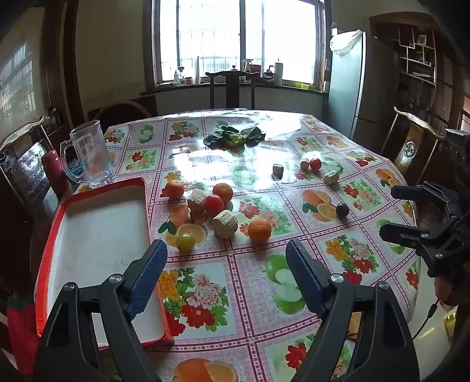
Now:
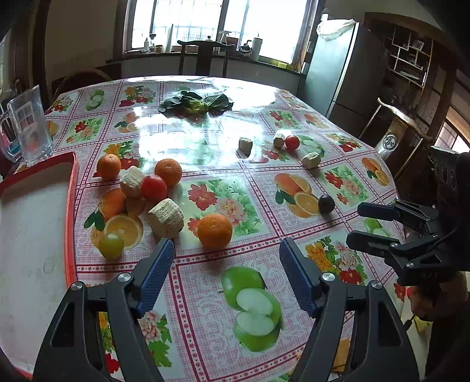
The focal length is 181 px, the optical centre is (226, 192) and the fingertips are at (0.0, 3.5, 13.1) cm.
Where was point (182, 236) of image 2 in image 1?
[236, 236]
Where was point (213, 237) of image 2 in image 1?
[258, 234]
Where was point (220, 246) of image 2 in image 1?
[263, 242]
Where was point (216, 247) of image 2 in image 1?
[261, 242]
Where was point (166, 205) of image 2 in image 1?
[226, 214]
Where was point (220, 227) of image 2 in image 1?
[263, 227]
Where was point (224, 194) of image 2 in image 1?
[264, 207]
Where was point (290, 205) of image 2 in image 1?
[314, 213]
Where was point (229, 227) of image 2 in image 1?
[270, 228]
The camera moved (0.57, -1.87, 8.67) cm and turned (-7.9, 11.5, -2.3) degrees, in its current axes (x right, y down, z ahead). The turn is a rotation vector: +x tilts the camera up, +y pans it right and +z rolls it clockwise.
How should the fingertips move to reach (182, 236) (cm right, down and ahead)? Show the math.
In image 1: (236, 236)
Lens distortion: small
Corrected for the turn = (236, 236) rotated by (7.9, -11.5, 2.3) degrees = (198, 210)
Disparity in y = 210 - 236 = -26 px
Pixels from centre = 210 - 192 = 18 px
Depth = (focal length · move down - pixels from centre · move ahead) / disparity = (181 · (-1.87) - 18 · 8.67) / (-26) = (-338.47 - 156.06) / (-26) = -494.53 / (-26) = 19.0 cm
Right of the camera ≈ -4.7 cm
Down from the camera ≈ 4.8 cm
From the fingertips = (right, down, depth) - fingertips = (-4.7, 4.8, 19.0) - (0.0, 3.5, 13.1) = (-4.7, 1.3, 5.9) cm
Is that point where the fingertips would close? no
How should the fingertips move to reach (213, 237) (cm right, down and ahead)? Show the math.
In image 1: (258, 234)
Lens distortion: small
Corrected for the turn = (258, 234) rotated by (7.9, -11.5, 2.3) degrees = (220, 208)
Disparity in y = 208 - 237 = -29 px
Pixels from centre = 208 - 192 = 16 px
Depth = (focal length · move down - pixels from centre · move ahead) / disparity = (181 · (-1.87) - 16 · 8.67) / (-29) = (-338.47 - 138.72) / (-29) = -477.19 / (-29) = 16.5 cm
Right of the camera = (x - centre x) · depth / focal length = (213 - 226) · 16.5 / 181 = -1.2 cm
Down from the camera = (y - centre y) · depth / focal length = (237 - 192) · 16.5 / 181 = 4.1 cm
From the fingertips = (right, down, depth) - fingertips = (-1.2, 4.1, 16.5) - (0.0, 3.5, 13.1) = (-1.2, 0.6, 3.4) cm
Is that point where the fingertips would close? no
